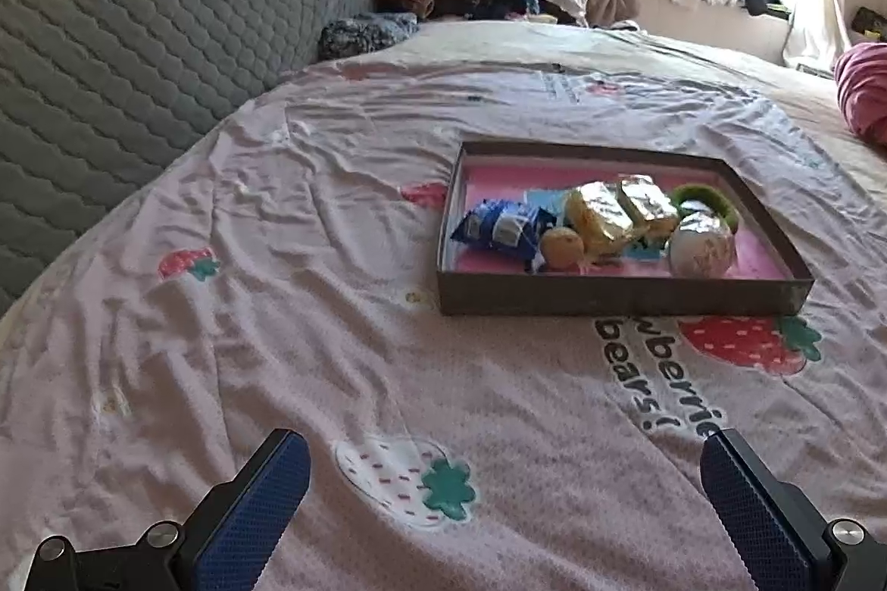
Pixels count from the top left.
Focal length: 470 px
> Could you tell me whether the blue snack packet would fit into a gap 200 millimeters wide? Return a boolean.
true
